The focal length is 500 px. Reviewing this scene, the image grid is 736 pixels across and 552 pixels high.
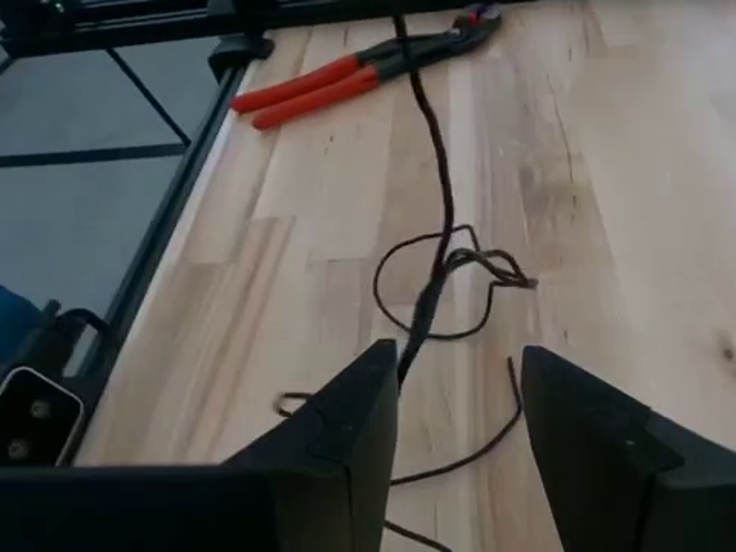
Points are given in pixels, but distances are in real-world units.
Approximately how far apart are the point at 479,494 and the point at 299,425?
160 millimetres

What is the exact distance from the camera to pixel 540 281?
259 mm

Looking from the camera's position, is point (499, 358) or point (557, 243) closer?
point (499, 358)

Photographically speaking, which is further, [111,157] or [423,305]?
[111,157]

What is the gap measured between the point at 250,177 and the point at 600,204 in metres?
0.235

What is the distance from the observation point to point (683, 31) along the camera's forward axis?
38.0 centimetres

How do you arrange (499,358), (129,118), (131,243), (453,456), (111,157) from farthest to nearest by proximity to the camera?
(129,118) → (111,157) → (131,243) → (499,358) → (453,456)

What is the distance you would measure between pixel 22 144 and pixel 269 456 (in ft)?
7.754

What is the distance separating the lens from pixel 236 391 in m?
0.255

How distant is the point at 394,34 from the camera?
1.493 ft

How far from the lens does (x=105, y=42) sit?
541 mm

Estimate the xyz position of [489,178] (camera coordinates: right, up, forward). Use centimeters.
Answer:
(7.9, 6.3, 31.5)

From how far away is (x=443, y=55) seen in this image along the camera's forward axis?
412mm

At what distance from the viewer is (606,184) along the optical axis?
29.3 centimetres

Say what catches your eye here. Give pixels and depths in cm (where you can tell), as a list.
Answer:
- red pliers (356, 74): 40.5 cm
- cord (445, 197)

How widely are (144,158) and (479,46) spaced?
1623mm

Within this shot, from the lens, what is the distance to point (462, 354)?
0.243 m

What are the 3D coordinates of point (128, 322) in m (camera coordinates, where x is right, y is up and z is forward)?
(-0.137, -0.027, 0.299)
